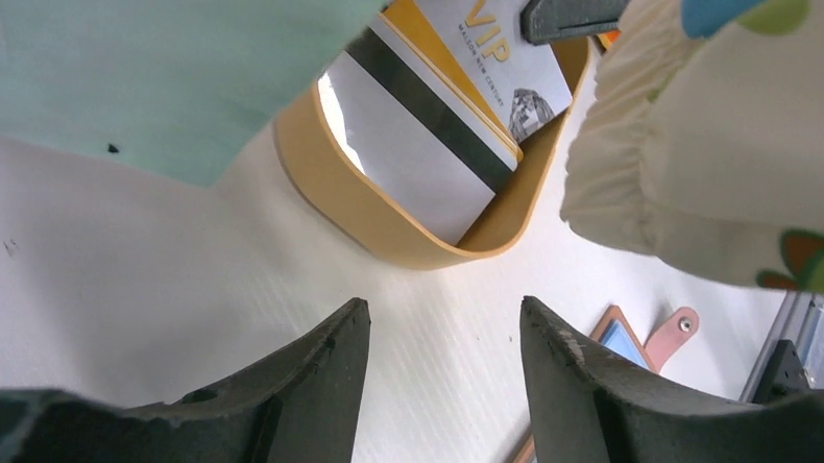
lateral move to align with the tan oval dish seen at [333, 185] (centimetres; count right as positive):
-3.6
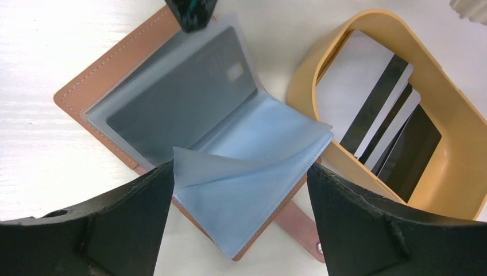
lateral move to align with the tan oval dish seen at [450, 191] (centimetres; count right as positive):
19.5
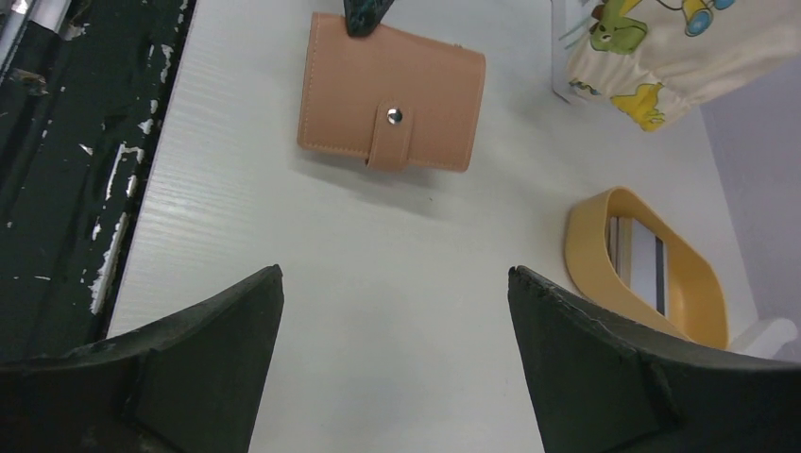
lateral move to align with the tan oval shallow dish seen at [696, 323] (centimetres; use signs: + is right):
30.0
